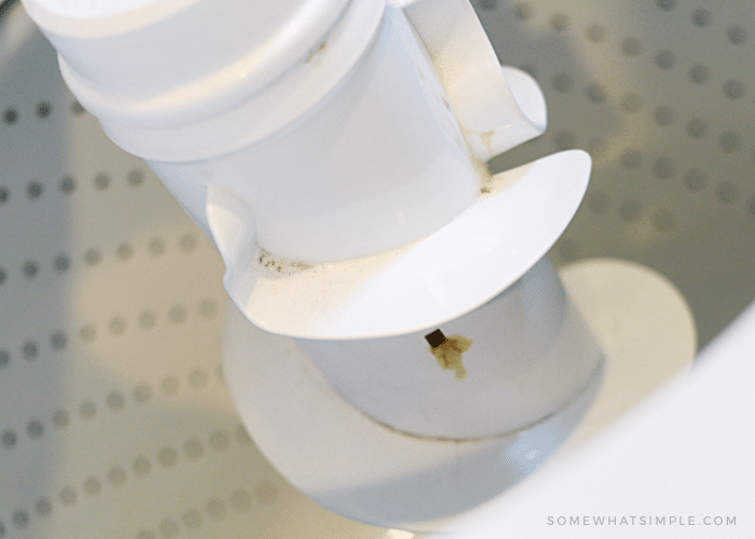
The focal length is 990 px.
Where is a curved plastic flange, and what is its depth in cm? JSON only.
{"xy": [419, 266], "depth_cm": 47.2}
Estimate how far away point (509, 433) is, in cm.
59.6
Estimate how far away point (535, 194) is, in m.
0.489
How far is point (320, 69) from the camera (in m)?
0.416
